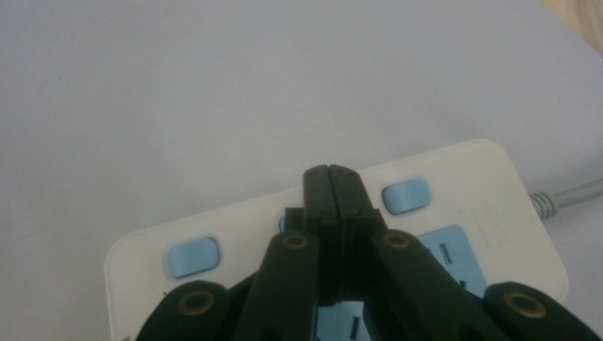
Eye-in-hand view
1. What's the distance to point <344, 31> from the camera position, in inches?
7.1 in
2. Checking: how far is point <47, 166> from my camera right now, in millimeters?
148 mm
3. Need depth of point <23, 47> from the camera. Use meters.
0.166 m
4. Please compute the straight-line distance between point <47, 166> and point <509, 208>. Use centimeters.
20.9 cm
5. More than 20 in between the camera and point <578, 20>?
no
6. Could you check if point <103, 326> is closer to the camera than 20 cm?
yes
